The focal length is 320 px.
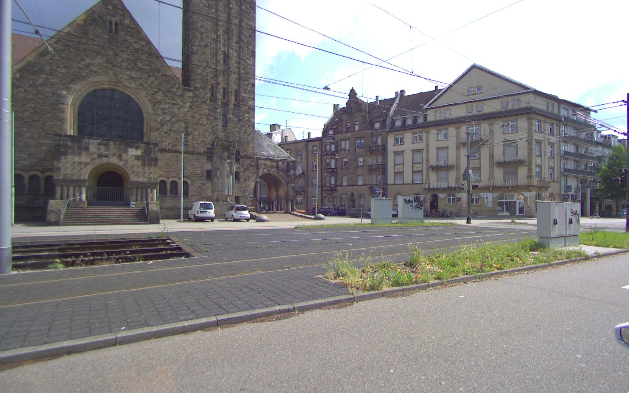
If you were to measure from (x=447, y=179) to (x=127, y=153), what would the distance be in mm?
47312

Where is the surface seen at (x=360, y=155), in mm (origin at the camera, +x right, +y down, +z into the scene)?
(8787, -8495, 64964)

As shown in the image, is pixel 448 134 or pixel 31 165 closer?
pixel 31 165

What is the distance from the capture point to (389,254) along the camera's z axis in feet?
26.8

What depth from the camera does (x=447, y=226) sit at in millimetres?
19532

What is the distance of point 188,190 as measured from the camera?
33811 millimetres

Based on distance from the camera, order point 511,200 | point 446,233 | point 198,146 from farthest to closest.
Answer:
point 511,200 → point 198,146 → point 446,233

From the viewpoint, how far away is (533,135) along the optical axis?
4947 cm

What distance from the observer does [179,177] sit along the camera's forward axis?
109 feet

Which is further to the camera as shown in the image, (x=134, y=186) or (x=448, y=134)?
(x=448, y=134)

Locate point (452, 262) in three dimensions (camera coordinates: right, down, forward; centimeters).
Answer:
(299, 135, 711)

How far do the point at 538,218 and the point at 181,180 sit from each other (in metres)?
31.8

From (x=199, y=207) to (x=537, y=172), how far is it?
4992cm

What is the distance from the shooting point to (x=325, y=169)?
223 feet

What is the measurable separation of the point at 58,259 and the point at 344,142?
203 ft

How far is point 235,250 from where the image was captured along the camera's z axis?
8.91m

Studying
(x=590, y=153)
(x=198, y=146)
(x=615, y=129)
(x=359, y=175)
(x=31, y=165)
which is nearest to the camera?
(x=615, y=129)

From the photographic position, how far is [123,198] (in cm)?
3018

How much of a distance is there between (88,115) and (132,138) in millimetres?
3945

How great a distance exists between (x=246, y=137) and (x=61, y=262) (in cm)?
3065

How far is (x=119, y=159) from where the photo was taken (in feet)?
90.3

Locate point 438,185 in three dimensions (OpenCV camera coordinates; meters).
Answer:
(20.77, -2.19, 55.29)

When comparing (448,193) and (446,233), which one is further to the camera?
(448,193)
